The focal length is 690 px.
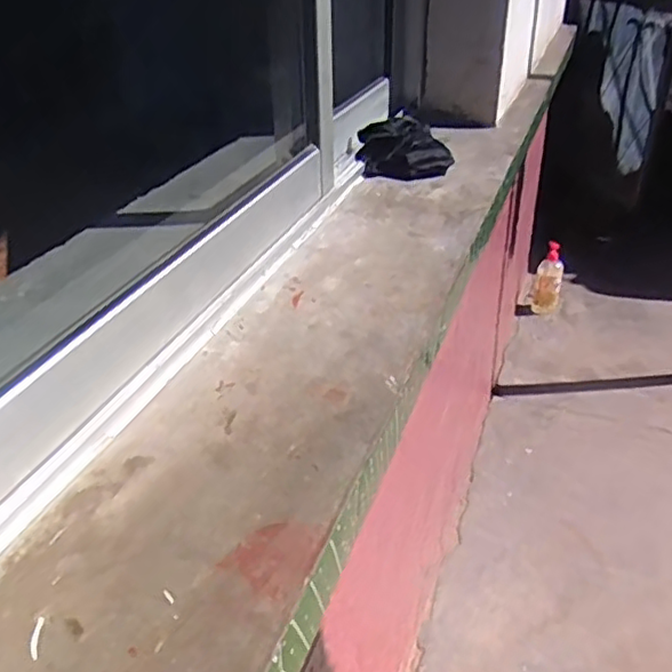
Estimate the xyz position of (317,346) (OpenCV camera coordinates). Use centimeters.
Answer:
(-1.9, 1.1, 68.5)

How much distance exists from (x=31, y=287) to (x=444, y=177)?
621mm

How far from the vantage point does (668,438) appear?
6.393 ft

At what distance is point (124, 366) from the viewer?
0.580 meters

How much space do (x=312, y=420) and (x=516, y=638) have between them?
112.2cm

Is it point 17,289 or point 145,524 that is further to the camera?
point 17,289

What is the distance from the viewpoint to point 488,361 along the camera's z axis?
2.083 m

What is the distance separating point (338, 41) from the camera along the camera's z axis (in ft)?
4.479

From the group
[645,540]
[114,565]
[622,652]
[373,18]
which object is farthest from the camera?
[645,540]

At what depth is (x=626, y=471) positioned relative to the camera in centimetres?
185.9

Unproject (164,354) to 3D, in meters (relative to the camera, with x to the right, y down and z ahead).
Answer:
(-0.154, 0.017, 0.621)

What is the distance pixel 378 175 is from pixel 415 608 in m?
0.962

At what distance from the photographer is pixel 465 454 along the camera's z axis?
184.8cm

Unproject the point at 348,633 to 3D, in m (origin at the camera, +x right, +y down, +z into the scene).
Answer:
(0.024, 0.606, 1.400)

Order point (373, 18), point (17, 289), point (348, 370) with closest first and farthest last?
point (348, 370), point (17, 289), point (373, 18)

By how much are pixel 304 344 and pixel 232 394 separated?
0.362 feet

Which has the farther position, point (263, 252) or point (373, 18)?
point (373, 18)

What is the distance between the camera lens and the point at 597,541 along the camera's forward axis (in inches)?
65.89

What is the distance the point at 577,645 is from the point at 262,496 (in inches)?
47.02

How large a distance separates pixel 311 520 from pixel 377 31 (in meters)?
1.058

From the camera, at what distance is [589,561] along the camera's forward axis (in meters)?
1.614

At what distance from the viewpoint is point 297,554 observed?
0.468 metres

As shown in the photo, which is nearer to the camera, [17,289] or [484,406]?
[17,289]
